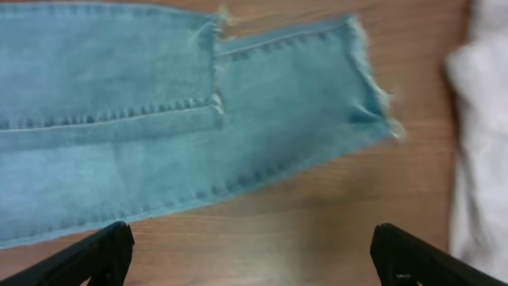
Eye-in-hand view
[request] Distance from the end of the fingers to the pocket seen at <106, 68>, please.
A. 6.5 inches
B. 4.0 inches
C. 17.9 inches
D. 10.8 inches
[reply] D
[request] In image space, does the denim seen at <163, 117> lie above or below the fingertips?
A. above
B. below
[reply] A
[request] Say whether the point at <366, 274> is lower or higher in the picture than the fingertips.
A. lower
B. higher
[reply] A
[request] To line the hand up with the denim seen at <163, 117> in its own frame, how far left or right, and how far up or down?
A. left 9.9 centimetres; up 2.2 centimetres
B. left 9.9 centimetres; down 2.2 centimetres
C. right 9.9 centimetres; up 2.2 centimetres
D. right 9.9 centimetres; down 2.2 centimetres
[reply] B
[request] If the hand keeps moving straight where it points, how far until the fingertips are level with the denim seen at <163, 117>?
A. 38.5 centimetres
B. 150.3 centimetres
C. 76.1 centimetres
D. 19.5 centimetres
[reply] D
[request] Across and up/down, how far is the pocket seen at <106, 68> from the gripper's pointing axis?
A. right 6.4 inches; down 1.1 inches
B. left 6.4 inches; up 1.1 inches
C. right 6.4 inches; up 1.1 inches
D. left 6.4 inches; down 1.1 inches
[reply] B
